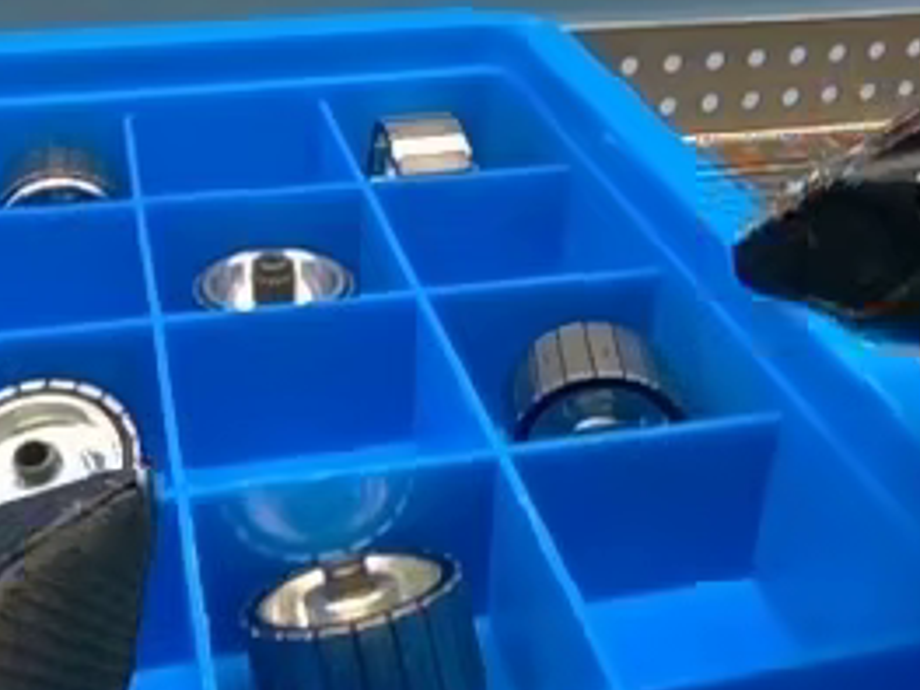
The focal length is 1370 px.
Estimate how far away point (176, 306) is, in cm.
30.9
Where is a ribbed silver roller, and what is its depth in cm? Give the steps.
Location: (585, 380)
Edges: (512, 386), (658, 368)
Size in pixels = √((658 − 512)² + (386 − 368)²) = 147 px
Actual size ≈ 2.8 cm
Depth = focal length × actual size / size in pixels = 1370 × 2.8 / 147 = 26.1 cm
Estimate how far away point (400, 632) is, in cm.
20.4
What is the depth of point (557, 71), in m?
0.347
